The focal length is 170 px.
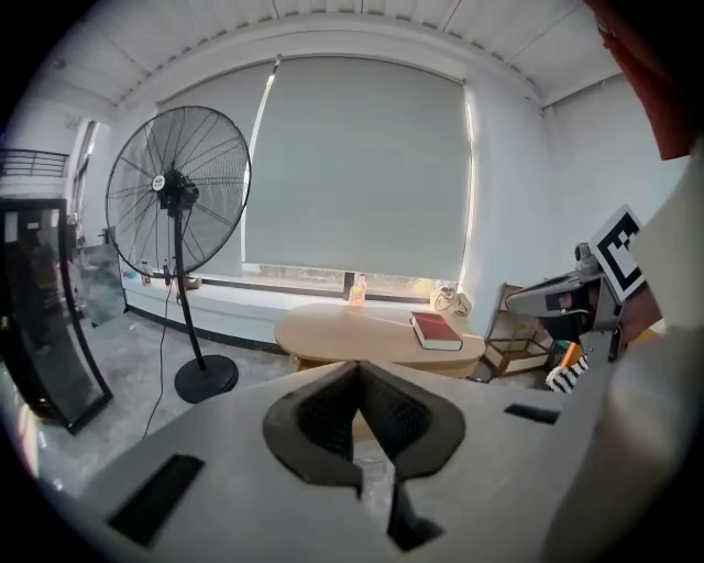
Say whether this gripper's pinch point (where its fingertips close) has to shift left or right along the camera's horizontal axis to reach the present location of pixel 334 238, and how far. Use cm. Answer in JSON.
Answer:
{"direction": "left", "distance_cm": 14.5}

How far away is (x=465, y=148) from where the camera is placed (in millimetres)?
1028

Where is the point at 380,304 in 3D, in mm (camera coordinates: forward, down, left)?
(1342, 214, -208)

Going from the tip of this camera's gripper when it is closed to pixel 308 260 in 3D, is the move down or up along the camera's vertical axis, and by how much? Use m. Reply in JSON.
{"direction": "up", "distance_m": 0.182}

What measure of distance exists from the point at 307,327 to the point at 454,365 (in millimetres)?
669

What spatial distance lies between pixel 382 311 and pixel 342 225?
0.638 meters

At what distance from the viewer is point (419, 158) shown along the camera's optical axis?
3.430ft

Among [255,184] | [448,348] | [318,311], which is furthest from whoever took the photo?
[255,184]

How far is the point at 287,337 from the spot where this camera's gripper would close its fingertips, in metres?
0.630

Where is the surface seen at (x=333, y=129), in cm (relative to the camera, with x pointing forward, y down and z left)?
(97.3, -108.3, 15.0)

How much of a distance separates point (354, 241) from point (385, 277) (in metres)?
0.429

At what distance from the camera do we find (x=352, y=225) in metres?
1.141

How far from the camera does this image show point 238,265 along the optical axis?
3.843 feet

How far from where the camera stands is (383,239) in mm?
1170

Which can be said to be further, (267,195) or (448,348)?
(267,195)

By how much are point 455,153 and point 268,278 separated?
1855 millimetres

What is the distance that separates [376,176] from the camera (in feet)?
3.505

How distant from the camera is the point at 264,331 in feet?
3.563

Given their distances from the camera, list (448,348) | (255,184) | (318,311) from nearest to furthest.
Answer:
1. (448,348)
2. (318,311)
3. (255,184)

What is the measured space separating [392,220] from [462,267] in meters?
0.718

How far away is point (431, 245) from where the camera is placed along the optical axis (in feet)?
3.920

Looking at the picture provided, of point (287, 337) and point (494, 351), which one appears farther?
point (494, 351)

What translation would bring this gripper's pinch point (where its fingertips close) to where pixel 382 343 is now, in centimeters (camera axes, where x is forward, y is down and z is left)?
(56.1, 22.4, -10.9)

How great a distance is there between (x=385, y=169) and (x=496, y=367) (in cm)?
179.0

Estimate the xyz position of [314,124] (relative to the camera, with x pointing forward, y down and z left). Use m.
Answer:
(0.957, -1.130, 0.297)

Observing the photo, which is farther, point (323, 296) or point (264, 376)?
point (323, 296)

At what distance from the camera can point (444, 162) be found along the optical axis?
105.4cm
